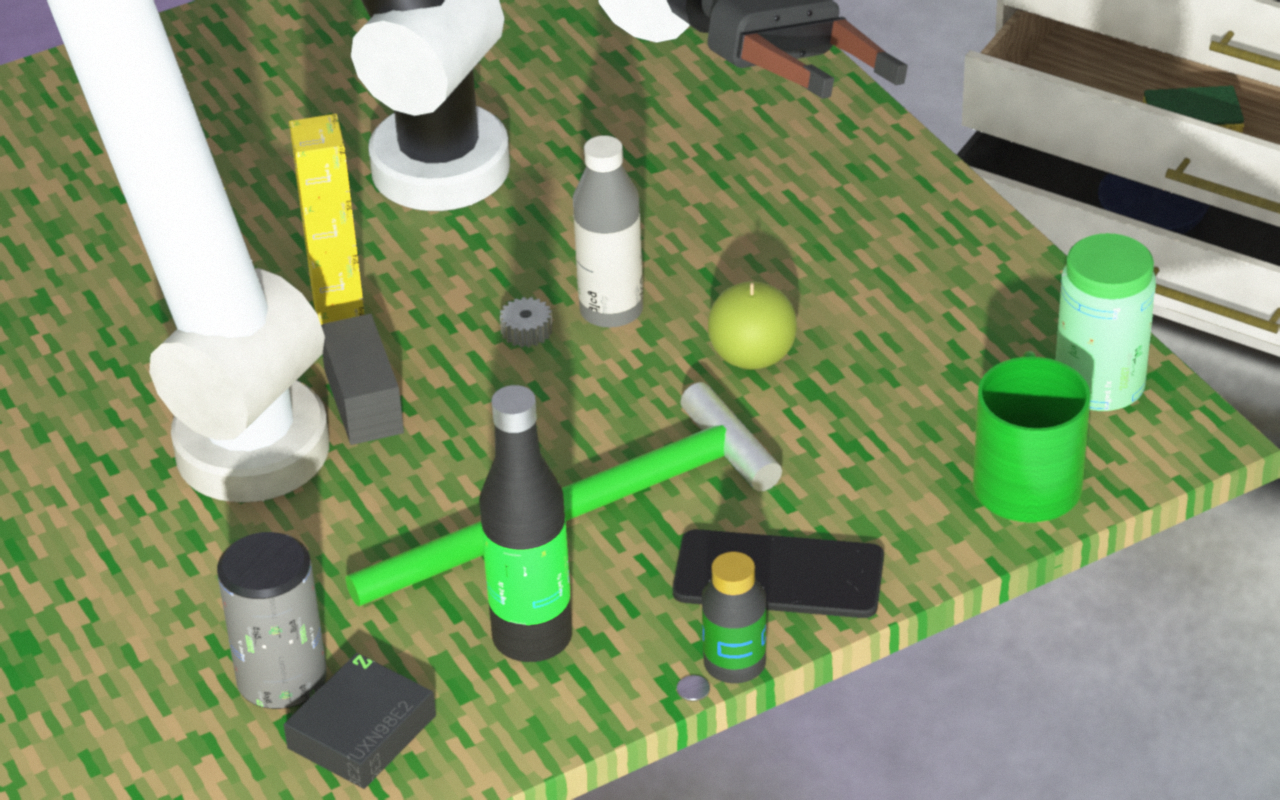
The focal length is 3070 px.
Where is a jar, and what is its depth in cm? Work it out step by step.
Pixel: (1107, 317)
Edge pixels: (1095, 410), (1113, 233)
Apparent size = sqrt((1113 - 1095)**2 + (410 - 233)**2) = 178 px
True size ~ 14.2 cm
Depth = focal length * true size / apparent size = 3070 * 14.2 / 178 = 244.9 cm
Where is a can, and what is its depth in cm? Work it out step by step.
Pixel: (272, 619)
Edge pixels: (258, 533), (287, 707)
Apparent size = sqrt((287 - 258)**2 + (707 - 533)**2) = 176 px
True size ~ 13.2 cm
Depth = focal length * true size / apparent size = 3070 * 13.2 / 176 = 230.2 cm
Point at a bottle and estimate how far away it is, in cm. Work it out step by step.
Pixel: (734, 620)
Edge pixels: (702, 617), (765, 617)
Apparent size = 765 - 702 = 63 px
True size ~ 4.5 cm
Depth = focal length * true size / apparent size = 3070 * 4.5 / 63 = 219.3 cm
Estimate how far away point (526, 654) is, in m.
2.240
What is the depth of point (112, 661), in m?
2.260
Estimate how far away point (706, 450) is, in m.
2.380
